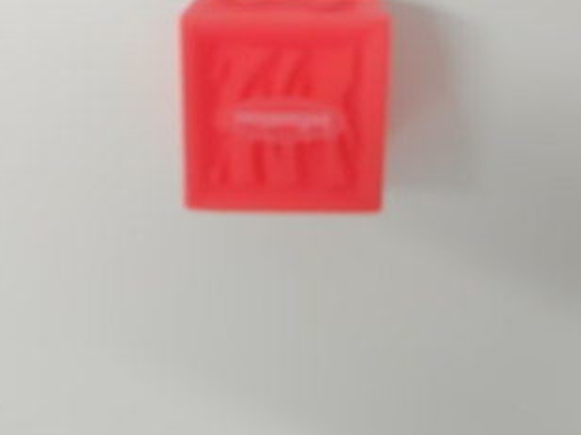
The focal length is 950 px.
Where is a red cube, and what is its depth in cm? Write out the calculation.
Location: (283, 70)
Edge pixels: (185, 100), (385, 102)
Size in the image = √((385 - 185)² + (102 - 100)²) = 200 px
Actual size ≈ 5.2 cm
Distance = focal length · actual size / size in the image = 950 · 5.2 / 200 = 24.7 cm
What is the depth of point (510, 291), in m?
0.316
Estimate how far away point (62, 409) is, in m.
0.326
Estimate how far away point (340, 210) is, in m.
0.254
